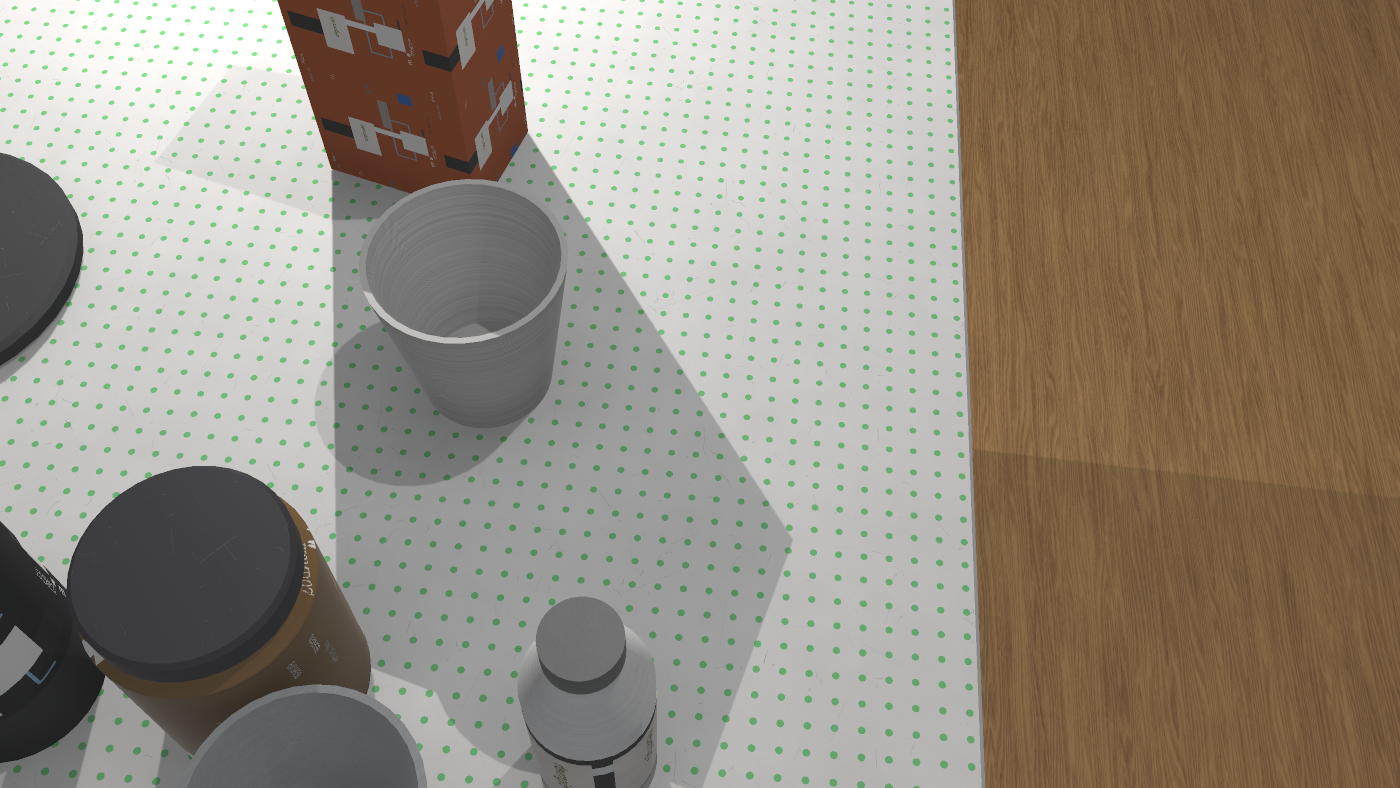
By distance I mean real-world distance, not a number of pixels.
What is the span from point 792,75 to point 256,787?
49.2 cm

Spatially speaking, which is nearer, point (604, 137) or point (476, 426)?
point (476, 426)

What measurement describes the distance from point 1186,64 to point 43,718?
1.709 m

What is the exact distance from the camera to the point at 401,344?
1.863 ft

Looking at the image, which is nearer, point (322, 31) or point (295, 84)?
point (322, 31)

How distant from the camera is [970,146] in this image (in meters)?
1.722

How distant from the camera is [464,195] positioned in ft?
1.961

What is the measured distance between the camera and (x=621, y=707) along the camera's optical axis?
449 mm

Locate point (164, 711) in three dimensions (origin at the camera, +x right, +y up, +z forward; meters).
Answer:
(-0.192, -0.114, 0.463)

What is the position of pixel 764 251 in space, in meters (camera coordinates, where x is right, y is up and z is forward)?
(0.035, 0.077, 0.695)

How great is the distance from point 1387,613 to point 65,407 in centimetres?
130.5

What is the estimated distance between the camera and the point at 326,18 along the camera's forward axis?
0.615 m

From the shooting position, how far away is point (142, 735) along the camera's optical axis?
54.9cm

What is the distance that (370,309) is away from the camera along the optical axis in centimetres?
66.9

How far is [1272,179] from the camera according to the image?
1704 mm

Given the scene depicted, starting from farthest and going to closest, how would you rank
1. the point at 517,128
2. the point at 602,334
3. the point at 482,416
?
the point at 517,128, the point at 602,334, the point at 482,416

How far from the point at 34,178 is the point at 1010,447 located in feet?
3.526
